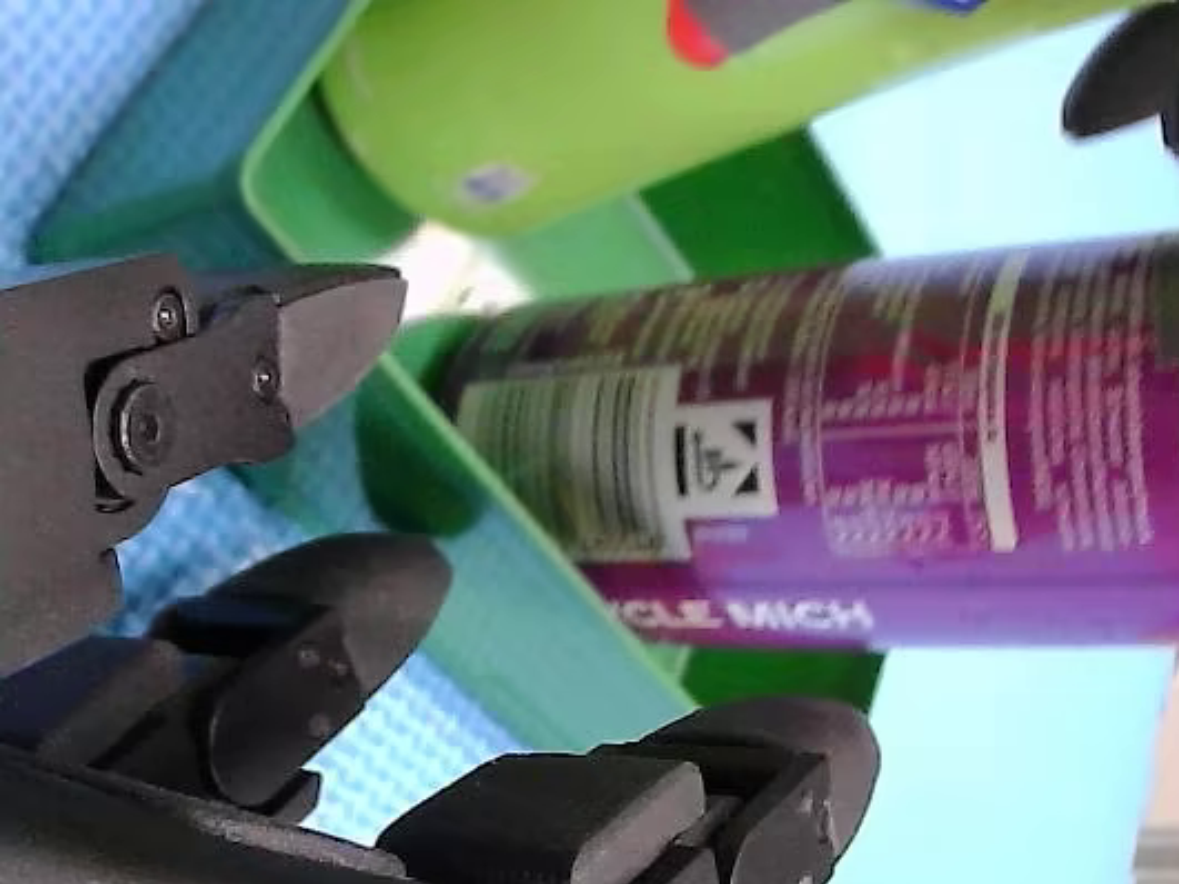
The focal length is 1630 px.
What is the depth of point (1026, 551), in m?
0.175
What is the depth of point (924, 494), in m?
0.178
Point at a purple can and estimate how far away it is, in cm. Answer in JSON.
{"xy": [1117, 438], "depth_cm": 16.5}
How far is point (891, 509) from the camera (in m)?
0.181
